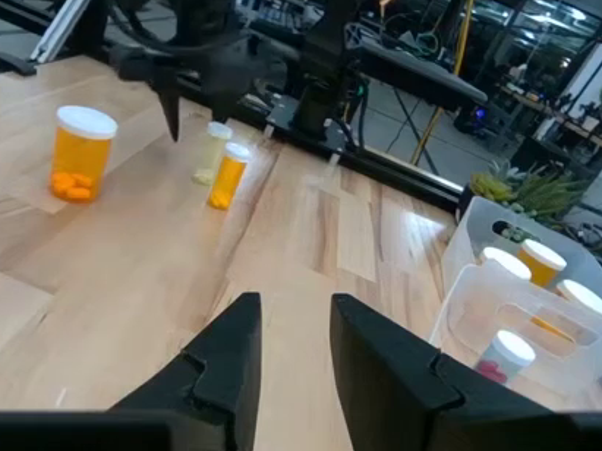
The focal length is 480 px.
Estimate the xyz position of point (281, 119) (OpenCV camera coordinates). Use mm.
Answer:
(-32, -166, 749)

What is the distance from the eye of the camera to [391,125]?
2684mm

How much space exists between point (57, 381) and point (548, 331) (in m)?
0.355

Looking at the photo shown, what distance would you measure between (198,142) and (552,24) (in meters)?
4.668

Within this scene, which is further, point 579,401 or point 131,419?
point 579,401

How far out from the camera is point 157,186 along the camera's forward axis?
0.457 meters

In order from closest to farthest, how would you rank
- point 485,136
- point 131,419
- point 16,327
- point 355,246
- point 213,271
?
point 131,419 → point 16,327 → point 213,271 → point 355,246 → point 485,136

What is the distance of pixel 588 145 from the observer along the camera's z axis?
4.095 m

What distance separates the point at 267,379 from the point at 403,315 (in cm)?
18.6

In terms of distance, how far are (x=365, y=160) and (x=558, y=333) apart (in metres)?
0.429

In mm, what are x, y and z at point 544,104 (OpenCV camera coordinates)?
(2034, -1019, 4225)

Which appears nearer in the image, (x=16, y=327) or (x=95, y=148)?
(x=16, y=327)

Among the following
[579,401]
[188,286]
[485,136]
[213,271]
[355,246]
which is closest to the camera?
[188,286]

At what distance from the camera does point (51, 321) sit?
0.270m

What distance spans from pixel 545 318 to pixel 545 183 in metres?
0.375

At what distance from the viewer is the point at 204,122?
0.668 metres

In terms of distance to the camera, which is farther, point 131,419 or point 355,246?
point 355,246

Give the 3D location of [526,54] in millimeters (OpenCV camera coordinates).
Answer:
(1958, -1494, 4370)

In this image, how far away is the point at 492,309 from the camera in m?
0.396

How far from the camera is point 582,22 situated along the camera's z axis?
4.316 meters

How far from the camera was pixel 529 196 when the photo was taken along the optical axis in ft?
2.281

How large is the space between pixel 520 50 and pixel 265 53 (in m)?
4.547

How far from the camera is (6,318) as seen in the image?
0.256m
